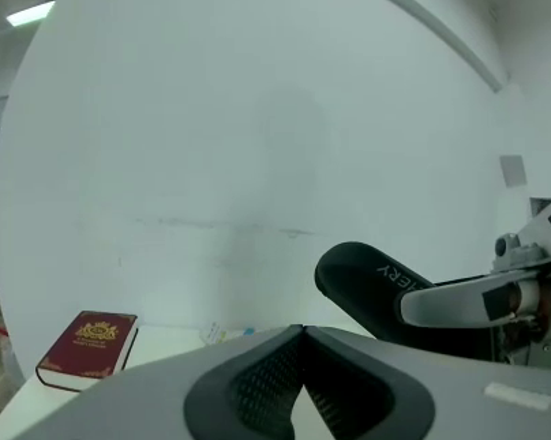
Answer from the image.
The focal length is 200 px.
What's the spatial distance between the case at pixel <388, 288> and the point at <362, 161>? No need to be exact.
approximately 0.51 m
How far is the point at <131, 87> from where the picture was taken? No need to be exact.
approximately 0.44 m
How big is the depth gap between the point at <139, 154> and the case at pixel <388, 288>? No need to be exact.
approximately 0.30 m
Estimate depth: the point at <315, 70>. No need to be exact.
approximately 0.54 m
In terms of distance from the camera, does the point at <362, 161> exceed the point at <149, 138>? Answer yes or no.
yes
